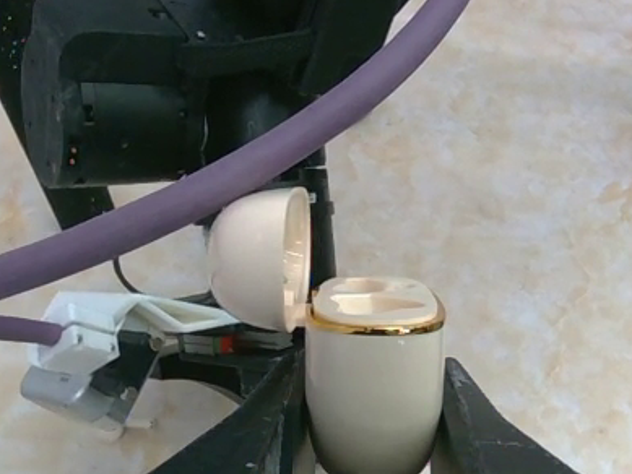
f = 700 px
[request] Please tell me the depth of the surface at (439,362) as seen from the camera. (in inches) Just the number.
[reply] 4.2
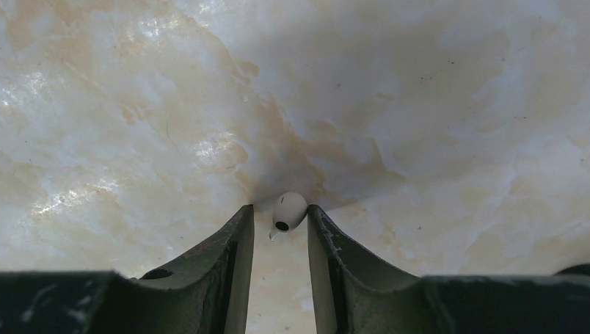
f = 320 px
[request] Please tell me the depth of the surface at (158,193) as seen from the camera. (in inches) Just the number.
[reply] 5.8
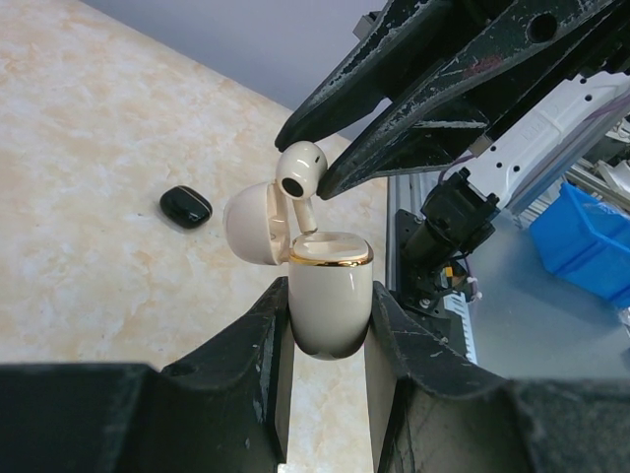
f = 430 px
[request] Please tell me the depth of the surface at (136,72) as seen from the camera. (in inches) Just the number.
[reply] 24.7
